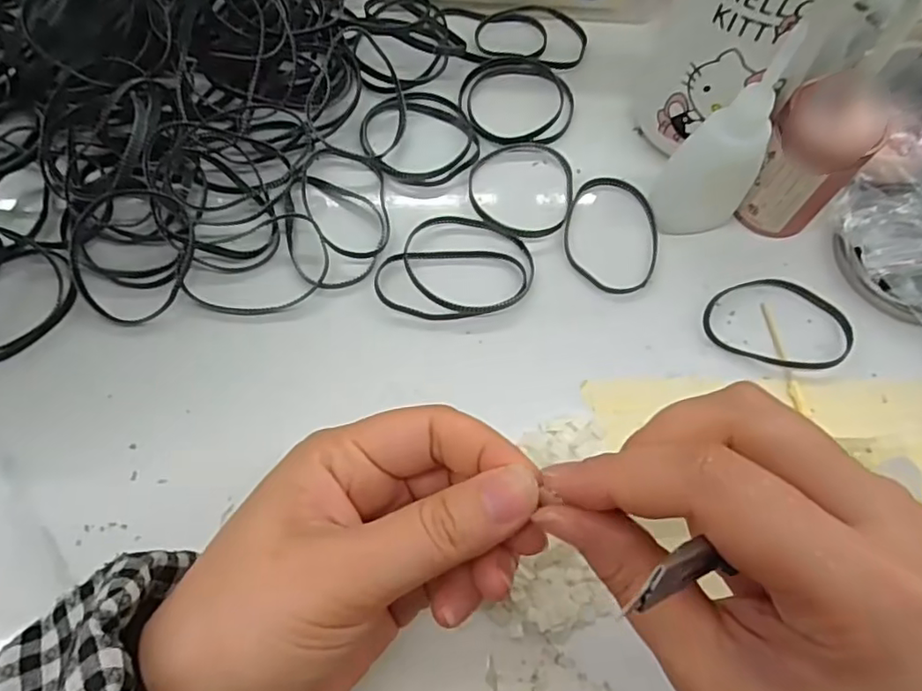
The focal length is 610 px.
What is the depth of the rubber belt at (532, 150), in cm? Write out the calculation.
Opposite edges: (468, 190), (573, 190)
Physical span ≈ 5.6 cm
Span in pixels = 573 - 468 = 105 px
Distance = focal length * physical span / span in pixels = 610 * 5.6 / 105 = 32.5 cm
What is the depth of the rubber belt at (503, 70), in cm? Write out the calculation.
Opposite edges: (458, 100), (574, 100)
Physical span ≈ 6.6 cm
Span in pixels = 574 - 458 = 116 px
Distance = focal length * physical span / span in pixels = 610 * 6.6 / 116 = 34.7 cm
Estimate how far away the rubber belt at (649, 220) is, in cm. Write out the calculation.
Opposite edges: (611, 177), (611, 294)
Physical span ≈ 6.0 cm
Span in pixels = 294 - 177 = 117 px
Distance = focal length * physical span / span in pixels = 610 * 6.0 / 117 = 31.3 cm
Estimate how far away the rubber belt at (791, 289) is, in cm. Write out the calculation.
Opposite edges: (708, 302), (853, 346)
Physical span ≈ 7.4 cm
Span in pixels = sqrt((853 - 708)^2 + (346 - 302)^2) = 152 px
Distance = focal length * physical span / span in pixels = 610 * 7.4 / 152 = 29.7 cm
